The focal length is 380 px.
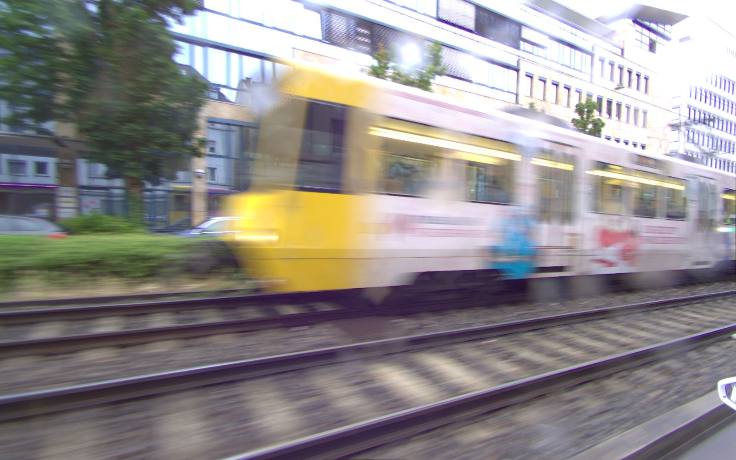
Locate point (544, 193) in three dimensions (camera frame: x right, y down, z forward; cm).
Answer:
(343, -76, 746)

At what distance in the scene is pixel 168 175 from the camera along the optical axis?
57.3 feet

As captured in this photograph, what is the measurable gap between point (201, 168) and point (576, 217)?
16.2m

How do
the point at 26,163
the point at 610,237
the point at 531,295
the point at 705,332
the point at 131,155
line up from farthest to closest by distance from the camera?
the point at 26,163, the point at 131,155, the point at 610,237, the point at 531,295, the point at 705,332

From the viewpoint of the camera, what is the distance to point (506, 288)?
7.79 metres

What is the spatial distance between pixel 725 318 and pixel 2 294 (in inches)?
485

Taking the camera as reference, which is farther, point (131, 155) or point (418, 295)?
point (131, 155)

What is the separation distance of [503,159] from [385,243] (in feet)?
19.3

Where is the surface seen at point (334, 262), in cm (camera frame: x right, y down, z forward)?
(-51, 40, 529)

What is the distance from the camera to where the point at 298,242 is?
534 centimetres

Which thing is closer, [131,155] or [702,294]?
[702,294]

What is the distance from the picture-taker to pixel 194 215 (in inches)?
706

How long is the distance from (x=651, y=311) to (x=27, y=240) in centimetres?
1168

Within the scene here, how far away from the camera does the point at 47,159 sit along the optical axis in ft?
50.1

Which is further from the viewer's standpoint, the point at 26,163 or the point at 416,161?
the point at 26,163

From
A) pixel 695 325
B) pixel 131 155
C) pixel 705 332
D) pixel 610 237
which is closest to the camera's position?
pixel 705 332

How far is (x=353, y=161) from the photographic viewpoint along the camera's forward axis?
5.63 meters

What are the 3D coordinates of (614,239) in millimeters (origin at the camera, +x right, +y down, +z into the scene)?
(5737, 148, 8881)

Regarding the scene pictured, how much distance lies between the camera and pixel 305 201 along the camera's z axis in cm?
539

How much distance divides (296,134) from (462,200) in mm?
3129

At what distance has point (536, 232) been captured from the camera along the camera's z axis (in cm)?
734

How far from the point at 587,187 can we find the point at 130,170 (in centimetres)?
1393

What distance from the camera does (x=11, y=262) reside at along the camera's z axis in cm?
619
